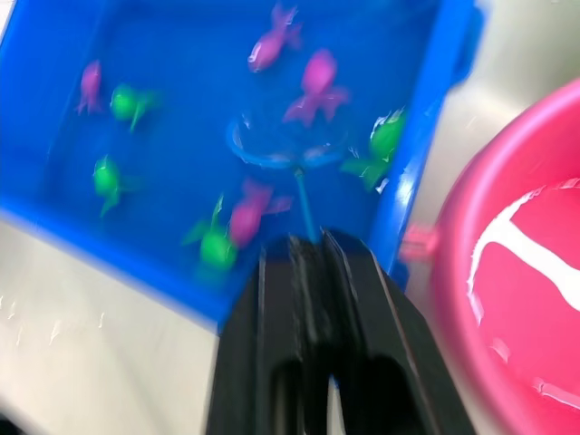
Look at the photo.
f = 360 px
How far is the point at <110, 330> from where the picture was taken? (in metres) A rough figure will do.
0.24 m.
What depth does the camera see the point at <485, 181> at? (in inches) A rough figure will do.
4 in.
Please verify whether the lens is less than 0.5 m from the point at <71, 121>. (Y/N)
Y.
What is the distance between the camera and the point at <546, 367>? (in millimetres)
152 mm.
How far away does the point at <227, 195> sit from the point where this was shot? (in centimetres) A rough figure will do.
20 cm.
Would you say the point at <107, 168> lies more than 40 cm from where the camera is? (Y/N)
N.
